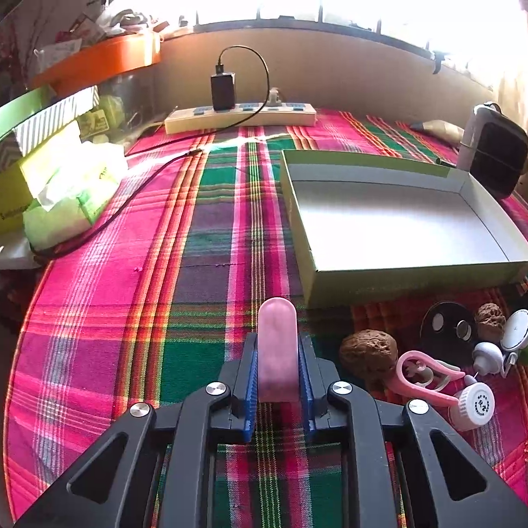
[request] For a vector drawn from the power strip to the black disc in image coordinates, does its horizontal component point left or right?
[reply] right
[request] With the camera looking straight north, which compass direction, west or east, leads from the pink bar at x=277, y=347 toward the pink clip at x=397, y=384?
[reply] east
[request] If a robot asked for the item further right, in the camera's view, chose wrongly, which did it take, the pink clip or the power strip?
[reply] the power strip
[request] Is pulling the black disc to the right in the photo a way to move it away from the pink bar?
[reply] yes
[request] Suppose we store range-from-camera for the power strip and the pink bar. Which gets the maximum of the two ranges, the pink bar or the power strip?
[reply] the power strip
